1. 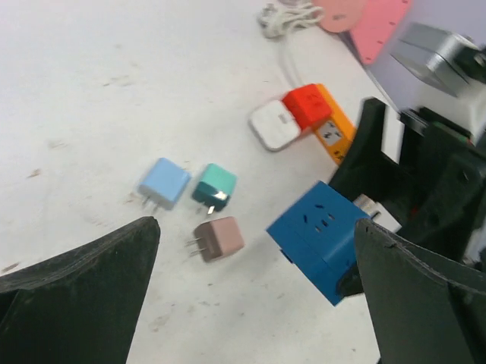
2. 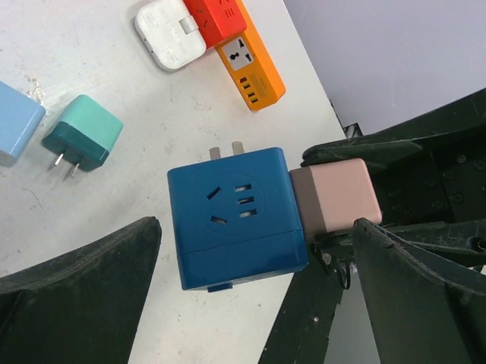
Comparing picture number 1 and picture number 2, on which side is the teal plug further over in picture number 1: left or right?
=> right
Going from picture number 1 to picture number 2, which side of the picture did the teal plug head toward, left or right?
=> left
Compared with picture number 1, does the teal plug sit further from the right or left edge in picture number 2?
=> right
